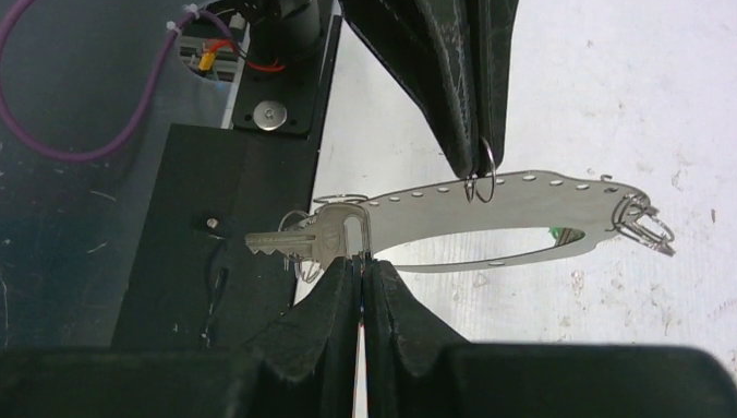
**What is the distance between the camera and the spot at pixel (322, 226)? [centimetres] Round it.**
Looks like 16 cm.

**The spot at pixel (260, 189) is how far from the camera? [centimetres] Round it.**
40 cm.

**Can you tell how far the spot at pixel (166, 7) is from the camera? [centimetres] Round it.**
Maybe 47 cm.

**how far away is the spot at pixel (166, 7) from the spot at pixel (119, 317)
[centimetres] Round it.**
Roughly 30 cm.

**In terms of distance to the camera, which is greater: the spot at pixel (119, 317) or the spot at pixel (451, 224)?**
The spot at pixel (119, 317) is farther.

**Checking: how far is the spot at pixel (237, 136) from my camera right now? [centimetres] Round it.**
Estimated at 42 cm.

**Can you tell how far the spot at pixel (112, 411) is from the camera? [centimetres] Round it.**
Roughly 3 cm.

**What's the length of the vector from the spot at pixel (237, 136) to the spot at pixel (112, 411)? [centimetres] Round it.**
Close to 41 cm.

